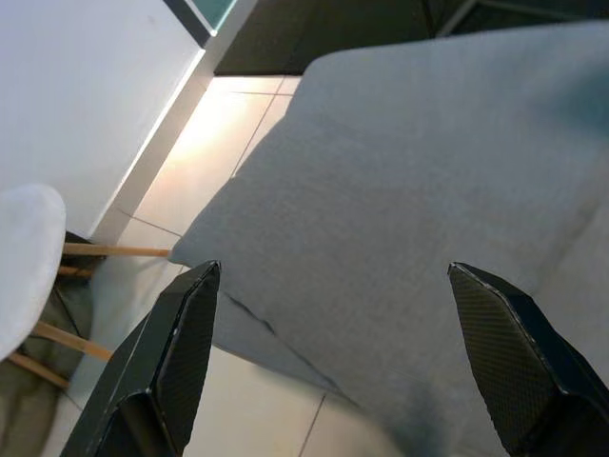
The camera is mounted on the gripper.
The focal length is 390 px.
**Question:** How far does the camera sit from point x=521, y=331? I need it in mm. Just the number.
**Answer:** 77

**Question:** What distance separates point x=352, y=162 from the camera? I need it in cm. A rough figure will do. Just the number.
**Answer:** 44

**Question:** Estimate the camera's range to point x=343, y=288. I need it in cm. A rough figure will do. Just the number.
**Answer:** 36

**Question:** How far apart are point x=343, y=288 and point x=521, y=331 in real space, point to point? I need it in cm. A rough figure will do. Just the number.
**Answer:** 28

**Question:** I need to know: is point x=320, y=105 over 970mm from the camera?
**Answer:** no

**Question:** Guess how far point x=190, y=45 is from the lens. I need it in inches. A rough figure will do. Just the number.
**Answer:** 56

